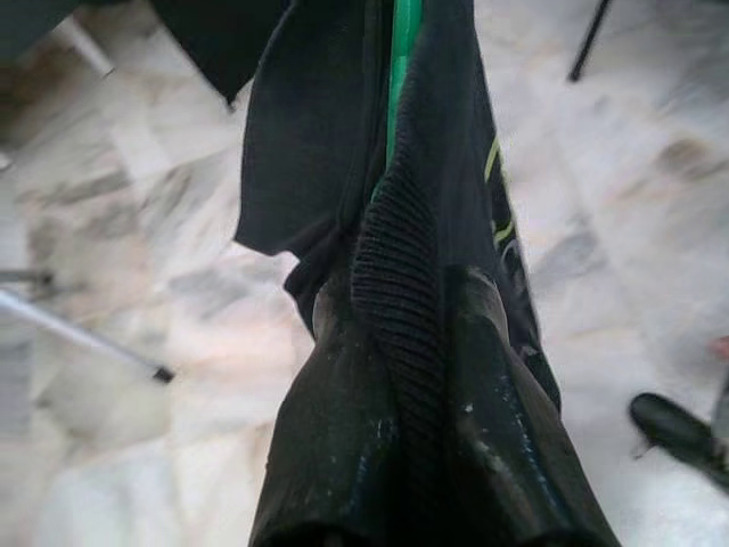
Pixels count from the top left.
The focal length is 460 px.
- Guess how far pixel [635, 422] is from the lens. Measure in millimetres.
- About 700 mm.
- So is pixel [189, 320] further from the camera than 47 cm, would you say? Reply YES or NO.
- YES
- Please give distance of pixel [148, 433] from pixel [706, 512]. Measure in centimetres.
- ~91.2 cm
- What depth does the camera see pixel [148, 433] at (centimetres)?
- About 86.4 cm.
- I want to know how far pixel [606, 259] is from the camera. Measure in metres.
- 0.819 m from the camera.
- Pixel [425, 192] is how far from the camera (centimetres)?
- It's 7.5 cm away.
